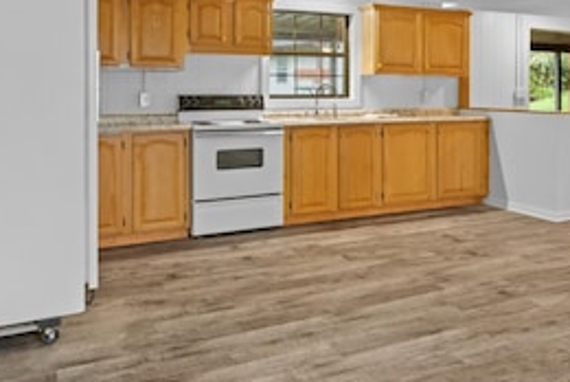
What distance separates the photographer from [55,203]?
351cm

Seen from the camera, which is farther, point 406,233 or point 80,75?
point 406,233

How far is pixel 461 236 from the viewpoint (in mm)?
5443

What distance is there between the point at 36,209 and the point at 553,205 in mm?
4275

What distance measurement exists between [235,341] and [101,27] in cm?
325

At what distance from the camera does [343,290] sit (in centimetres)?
418

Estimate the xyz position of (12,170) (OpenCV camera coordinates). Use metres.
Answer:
(-1.19, -0.12, 3.41)

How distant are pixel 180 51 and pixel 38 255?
111 inches

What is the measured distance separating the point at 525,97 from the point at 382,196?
99.1 inches

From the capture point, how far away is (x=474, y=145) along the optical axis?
21.7 ft

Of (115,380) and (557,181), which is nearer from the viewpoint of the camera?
(115,380)

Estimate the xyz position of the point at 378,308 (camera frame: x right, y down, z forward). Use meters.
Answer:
(0.53, 0.64, 3.83)

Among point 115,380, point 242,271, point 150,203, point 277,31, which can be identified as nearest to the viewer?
point 115,380

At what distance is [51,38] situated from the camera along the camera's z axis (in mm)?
3374

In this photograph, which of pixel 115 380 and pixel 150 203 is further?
pixel 150 203

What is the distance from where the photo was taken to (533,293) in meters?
3.91

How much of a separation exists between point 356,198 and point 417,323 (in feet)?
9.01

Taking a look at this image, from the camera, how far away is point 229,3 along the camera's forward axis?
5.99 metres

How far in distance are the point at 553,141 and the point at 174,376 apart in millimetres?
4058

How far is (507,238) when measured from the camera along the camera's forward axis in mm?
5275

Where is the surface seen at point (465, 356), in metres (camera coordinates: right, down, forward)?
(0.83, 0.75, 3.10)

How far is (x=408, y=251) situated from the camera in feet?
16.5

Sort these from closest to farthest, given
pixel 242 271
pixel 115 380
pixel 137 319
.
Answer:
pixel 115 380 → pixel 137 319 → pixel 242 271
